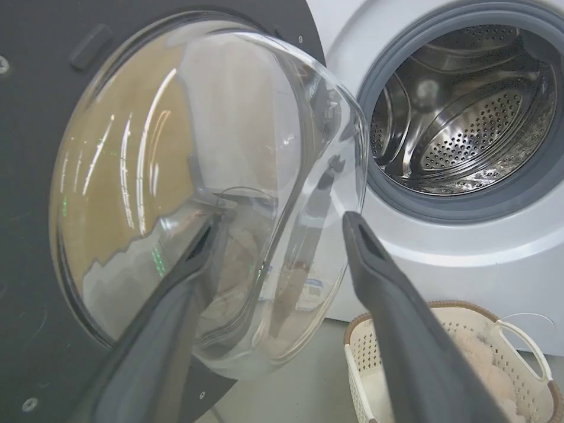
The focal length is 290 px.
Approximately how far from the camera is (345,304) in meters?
0.651

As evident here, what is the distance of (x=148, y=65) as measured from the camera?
0.172 meters

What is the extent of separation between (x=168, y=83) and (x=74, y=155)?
2.68 inches

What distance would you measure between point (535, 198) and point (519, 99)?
0.364 metres

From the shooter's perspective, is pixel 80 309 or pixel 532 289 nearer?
pixel 80 309

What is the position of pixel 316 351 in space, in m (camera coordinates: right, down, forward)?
(0.079, 0.319, 0.659)

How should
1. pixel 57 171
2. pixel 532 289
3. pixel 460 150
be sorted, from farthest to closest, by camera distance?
pixel 460 150
pixel 532 289
pixel 57 171

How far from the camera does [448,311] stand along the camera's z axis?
555mm

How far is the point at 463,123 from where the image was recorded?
74.8 centimetres

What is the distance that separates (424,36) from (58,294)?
0.481m

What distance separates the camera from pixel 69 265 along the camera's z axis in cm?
16.4

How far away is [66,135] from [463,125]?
86.8cm

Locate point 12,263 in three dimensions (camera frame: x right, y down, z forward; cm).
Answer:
(-13.3, 2.6, 14.2)

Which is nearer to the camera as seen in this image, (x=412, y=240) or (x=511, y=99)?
(x=412, y=240)

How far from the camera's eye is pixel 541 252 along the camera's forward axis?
463 millimetres

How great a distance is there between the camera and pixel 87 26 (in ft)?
0.482

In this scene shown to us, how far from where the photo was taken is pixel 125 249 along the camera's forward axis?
17.5 cm

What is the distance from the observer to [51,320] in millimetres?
163

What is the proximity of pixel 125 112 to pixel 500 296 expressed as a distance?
657 mm

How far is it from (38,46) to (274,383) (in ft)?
2.129

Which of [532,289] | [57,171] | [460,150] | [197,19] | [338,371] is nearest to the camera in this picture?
[57,171]

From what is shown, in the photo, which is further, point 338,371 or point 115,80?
point 338,371

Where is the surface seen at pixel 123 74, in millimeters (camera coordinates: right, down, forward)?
(-91, -79, 166)
